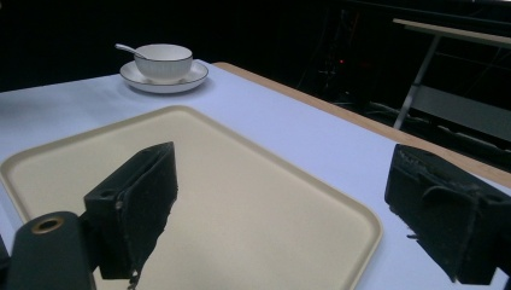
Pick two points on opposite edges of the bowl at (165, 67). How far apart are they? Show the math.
Real span ≈ 10.4 cm
Edges: (135, 63), (191, 63)
Apparent span = 191 - 135 = 56 px
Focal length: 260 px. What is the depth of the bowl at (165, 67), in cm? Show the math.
Depth = focal length * real span / apparent span = 260 * 10.4 / 56 = 48.3 cm
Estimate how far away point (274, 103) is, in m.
0.54
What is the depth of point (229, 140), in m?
0.40
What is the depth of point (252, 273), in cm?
23.2
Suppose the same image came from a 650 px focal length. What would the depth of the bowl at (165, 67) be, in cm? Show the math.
Depth = focal length * real span / apparent span = 650 * 10.4 / 56 = 120.7 cm
